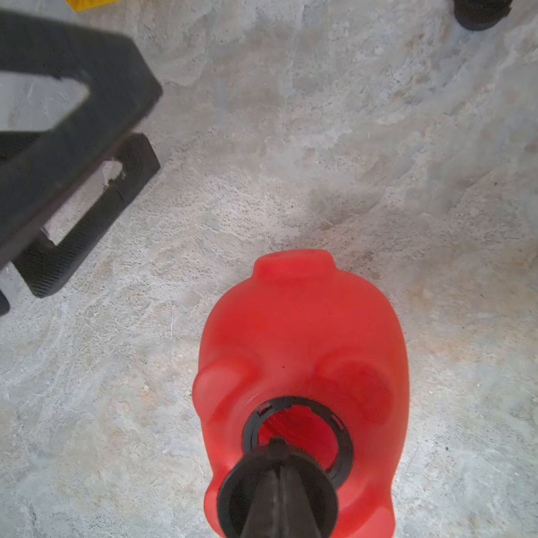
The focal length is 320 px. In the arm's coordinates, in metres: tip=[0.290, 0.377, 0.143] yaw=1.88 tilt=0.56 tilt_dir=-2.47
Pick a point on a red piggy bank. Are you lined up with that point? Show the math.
Red piggy bank: at (303, 364)
Where the gripper would land: (319, 388)
Error right in the picture ~ 0.004 m
Error up in the picture ~ 0.030 m
Picture right, in the arm's axes = (cos(yaw), sin(yaw)) = (cos(1.88), sin(1.88)) = (-0.304, 0.953)
Picture up, in the arm's axes = (-sin(yaw), cos(yaw)) = (-0.953, -0.304)
Move = error right * picture right + error up * picture up = 0.004 * (-0.304, 0.953) + 0.030 * (-0.953, -0.304) = (-0.030, -0.005) m
Goal = tip + move = (0.290, 0.377) + (-0.030, -0.005) = (0.260, 0.372) m
Distance to move = sqrt((-0.030)**2 + (-0.005)**2) = 0.030 m
Lined up (within 0.02 m)? 0.030 >= 0.02, so no
